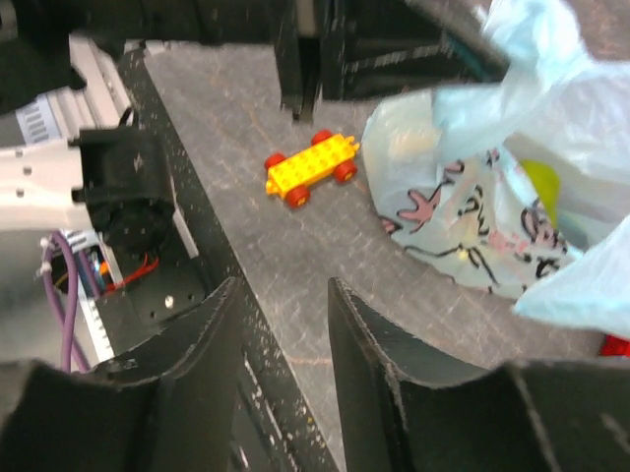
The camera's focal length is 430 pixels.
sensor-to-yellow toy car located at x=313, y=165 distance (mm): 469
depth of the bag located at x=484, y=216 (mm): 381
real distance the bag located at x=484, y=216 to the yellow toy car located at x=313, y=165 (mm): 184
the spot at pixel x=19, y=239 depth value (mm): 429
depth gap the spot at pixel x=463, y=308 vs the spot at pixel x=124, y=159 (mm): 137
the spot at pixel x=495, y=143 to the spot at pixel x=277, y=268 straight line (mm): 278
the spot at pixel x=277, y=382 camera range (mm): 413
